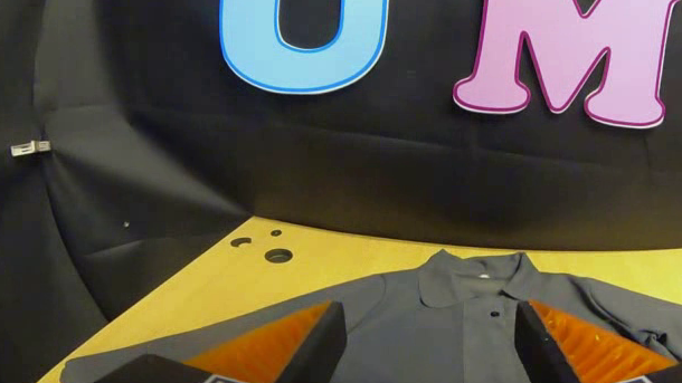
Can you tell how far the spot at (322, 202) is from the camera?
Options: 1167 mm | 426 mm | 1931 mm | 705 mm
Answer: 705 mm
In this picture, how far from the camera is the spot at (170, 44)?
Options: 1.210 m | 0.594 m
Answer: 0.594 m
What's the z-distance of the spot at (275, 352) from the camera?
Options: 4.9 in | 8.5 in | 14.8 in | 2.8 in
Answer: 4.9 in
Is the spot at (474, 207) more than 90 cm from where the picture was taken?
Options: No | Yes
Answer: No
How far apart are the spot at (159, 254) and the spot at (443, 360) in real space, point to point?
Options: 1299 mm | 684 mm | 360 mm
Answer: 684 mm
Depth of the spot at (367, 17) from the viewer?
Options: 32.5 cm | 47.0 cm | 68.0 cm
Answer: 47.0 cm
